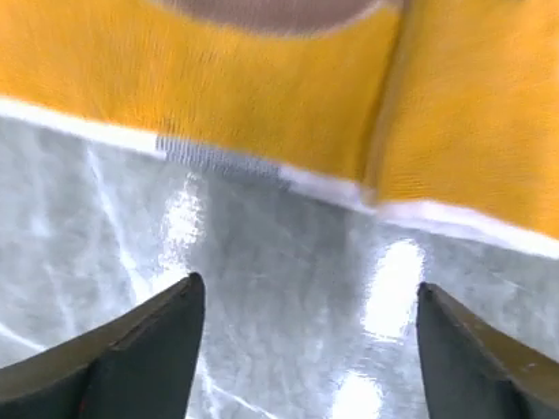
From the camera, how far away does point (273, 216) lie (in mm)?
213

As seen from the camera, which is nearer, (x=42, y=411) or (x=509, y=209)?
(x=42, y=411)

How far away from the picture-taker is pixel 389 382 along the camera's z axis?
0.719 feet

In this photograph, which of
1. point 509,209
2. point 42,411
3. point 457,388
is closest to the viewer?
point 42,411

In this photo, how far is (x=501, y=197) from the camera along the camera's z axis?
0.17 m

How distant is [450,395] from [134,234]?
5.71 inches

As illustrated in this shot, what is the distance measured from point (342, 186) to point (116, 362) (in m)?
0.13

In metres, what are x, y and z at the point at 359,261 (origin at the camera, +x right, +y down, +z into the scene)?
(0.033, 0.021, 0.215)

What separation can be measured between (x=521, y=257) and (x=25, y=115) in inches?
7.99

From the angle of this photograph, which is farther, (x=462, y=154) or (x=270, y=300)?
(x=270, y=300)

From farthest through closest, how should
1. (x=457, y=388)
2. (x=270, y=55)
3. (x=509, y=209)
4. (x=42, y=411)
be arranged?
(x=270, y=55) > (x=509, y=209) > (x=457, y=388) > (x=42, y=411)

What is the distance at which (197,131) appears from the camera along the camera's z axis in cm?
20.3

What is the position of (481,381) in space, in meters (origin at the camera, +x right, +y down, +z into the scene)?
(0.033, 0.028, 0.082)

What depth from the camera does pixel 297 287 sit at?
216 millimetres

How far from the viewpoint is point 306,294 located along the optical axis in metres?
0.22

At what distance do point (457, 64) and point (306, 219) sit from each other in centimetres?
8.1

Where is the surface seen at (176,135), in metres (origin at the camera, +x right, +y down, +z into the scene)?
(-0.038, -0.027, 0.204)

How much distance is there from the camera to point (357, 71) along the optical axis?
7.85 inches

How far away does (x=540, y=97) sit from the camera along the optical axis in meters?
0.17

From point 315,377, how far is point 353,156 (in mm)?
92

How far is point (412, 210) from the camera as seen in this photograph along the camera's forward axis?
17.6cm

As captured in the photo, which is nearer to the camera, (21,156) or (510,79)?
(510,79)

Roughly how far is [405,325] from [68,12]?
0.17 meters
